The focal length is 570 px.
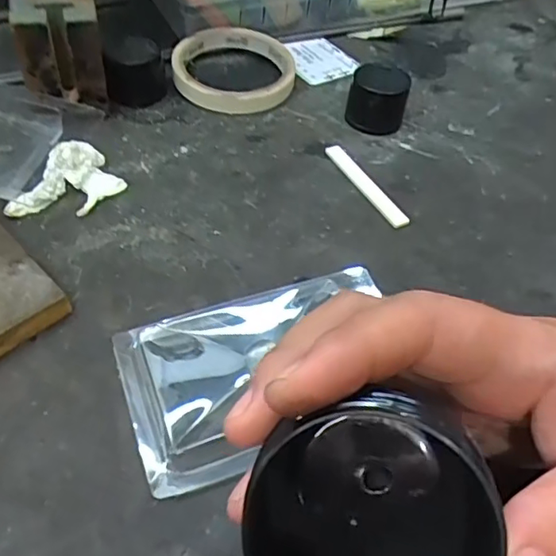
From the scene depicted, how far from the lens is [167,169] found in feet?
1.19

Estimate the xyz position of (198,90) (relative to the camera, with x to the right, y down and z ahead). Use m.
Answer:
(-0.057, -0.134, 0.410)

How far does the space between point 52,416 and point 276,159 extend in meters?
0.21

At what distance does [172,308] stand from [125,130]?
162 mm

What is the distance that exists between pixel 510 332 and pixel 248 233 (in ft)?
0.61

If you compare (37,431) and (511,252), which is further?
(511,252)

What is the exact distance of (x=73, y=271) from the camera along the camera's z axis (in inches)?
11.97

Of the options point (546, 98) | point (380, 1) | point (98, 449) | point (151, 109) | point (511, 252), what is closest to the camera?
point (98, 449)

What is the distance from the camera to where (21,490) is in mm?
229

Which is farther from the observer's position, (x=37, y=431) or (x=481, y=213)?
(x=481, y=213)

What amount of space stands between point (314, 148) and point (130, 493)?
25.1 centimetres

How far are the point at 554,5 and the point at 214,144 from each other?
0.41 meters

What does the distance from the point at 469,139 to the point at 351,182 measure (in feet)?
0.34

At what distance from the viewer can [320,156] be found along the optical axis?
1.256 feet

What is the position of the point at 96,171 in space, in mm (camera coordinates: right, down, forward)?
(-111, -65, 350)

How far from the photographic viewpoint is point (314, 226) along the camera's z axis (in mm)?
338

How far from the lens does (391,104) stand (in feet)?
1.32

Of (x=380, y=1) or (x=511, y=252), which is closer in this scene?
(x=511, y=252)

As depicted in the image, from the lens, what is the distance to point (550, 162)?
0.40 metres

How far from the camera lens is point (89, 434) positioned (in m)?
0.24

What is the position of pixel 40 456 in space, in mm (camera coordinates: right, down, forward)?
(-99, 74, 238)

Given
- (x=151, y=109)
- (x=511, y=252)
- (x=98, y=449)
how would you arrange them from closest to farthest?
(x=98, y=449) → (x=511, y=252) → (x=151, y=109)

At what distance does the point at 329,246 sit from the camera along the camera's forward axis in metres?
0.33
